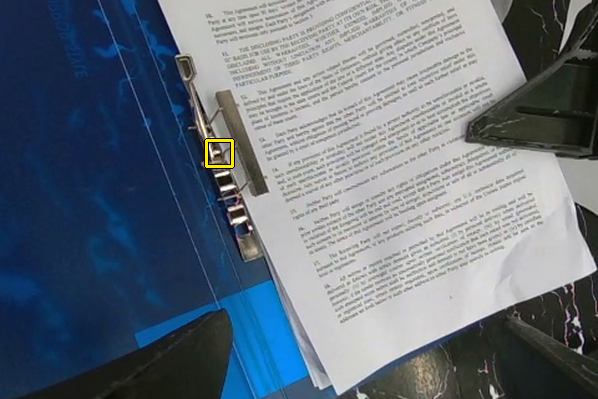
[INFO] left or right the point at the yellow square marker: left
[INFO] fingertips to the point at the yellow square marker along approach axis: 6.9 inches
